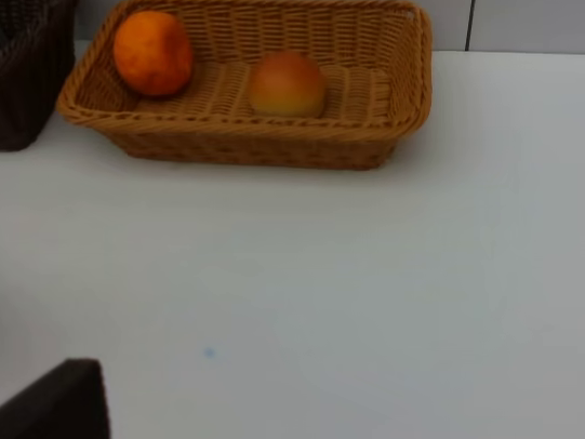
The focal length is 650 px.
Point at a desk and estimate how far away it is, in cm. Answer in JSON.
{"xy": [422, 257], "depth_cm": 47.8}
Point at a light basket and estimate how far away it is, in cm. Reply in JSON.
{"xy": [411, 75], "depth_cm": 54.8}
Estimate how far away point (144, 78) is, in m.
0.574
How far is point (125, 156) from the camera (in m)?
0.569
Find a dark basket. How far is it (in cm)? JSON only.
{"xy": [32, 53], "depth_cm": 53.0}
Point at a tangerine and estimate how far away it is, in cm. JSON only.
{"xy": [153, 53], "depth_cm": 56.4}
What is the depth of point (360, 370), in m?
0.416
